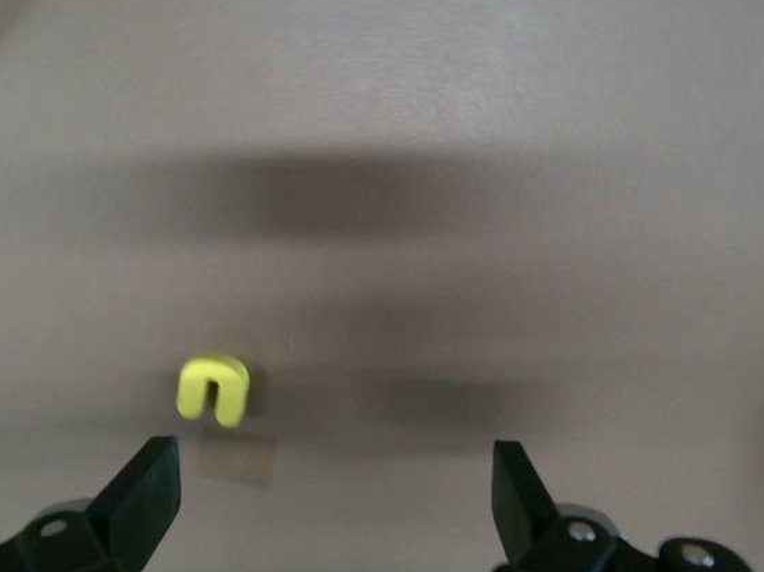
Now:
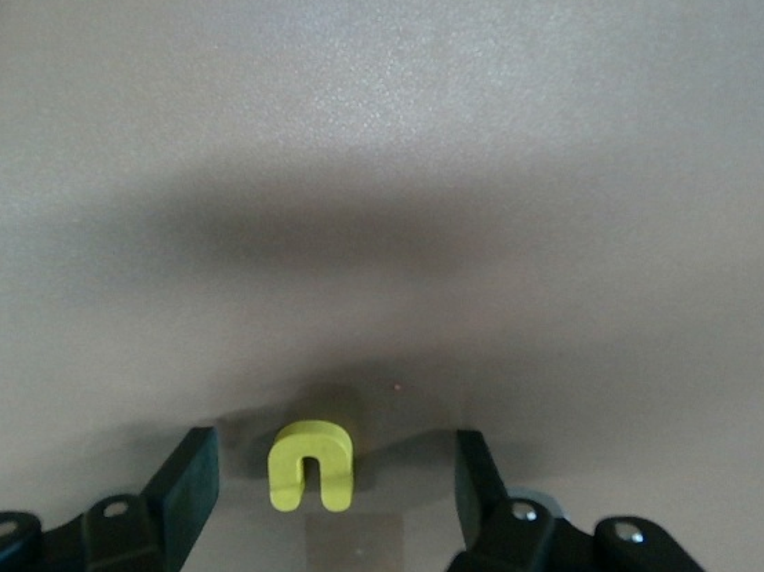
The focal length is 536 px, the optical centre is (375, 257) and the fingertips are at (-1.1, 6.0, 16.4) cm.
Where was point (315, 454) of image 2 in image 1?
[217, 380]
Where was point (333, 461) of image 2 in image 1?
[231, 388]
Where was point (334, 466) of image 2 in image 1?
[231, 392]
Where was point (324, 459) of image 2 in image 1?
[224, 385]
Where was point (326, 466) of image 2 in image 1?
[224, 391]
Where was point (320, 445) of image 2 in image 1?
[223, 375]
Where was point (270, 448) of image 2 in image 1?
[183, 367]
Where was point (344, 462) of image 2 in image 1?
[239, 391]
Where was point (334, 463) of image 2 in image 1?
[231, 390]
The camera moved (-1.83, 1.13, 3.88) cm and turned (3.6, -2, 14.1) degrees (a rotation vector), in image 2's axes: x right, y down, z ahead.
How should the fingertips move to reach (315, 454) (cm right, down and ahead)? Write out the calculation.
Same point in image 1: (217, 380)
Lens distortion: small
With the camera's turn undone = (217, 380) rotated by (-3.6, 2, -14.1) degrees = (273, 448)
Parallax in x = 273 - 315 = -42 px
Pixels from centre = 273 - 375 = -102 px
Depth = (focal length × move right - pixels from centre × move ahead) / parallax = (536 × (-1.83) - (-102) × 3.88) / (-42) = (-980.88 - (-395.76)) / (-42) = -585.12 / (-42) = 13.9 cm
Right of the camera = (x - centre x) × depth / focal length = (315 - 375) × 13.9 / 536 = -1.6 cm
Down from the camera = (y - centre y) × depth / focal length = (454 - 257) × 13.9 / 536 = 5.1 cm
Offset = (right, down, depth) - fingertips = (-1.6, 5.1, 13.9) - (-1.1, 6.0, 16.4) = (-0.5, -0.9, -2.5) cm
Between the fingers? maybe
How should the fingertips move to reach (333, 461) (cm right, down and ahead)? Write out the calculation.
Same point in image 1: (231, 388)
Lens distortion: small
With the camera's turn undone = (231, 388) rotated by (-3.6, 2, -14.1) degrees = (289, 452)
Parallax in x = 289 - 333 = -44 px
Pixels from centre = 289 - 375 = -86 px
Depth = (focal length × move right - pixels from centre × move ahead) / parallax = (536 × (-1.83) - (-86) × 3.88) / (-44) = (-980.88 - (-333.68)) / (-44) = -647.2 / (-44) = 14.7 cm
Right of the camera = (x - centre x) × depth / focal length = (333 - 375) × 14.7 / 536 = -1.2 cm
Down from the camera = (y - centre y) × depth / focal length = (461 - 257) × 14.7 / 536 = 5.6 cm
Offset = (right, down, depth) - fingertips = (-1.2, 5.6, 14.7) - (-1.1, 6.0, 16.4) = (-0.1, -0.4, -1.7) cm
Between the fingers? yes
